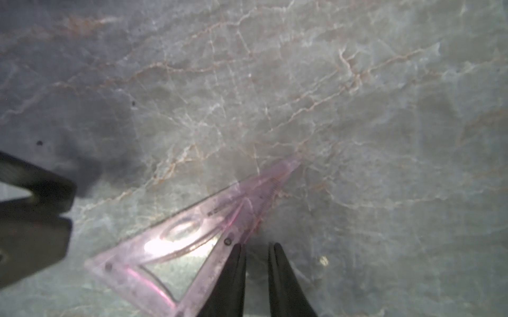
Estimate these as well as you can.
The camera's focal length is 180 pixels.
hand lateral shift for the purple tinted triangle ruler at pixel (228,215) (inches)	left by 0.6
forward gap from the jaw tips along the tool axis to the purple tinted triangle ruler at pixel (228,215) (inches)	0.5
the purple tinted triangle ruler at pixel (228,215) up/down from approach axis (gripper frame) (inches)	up by 0.6
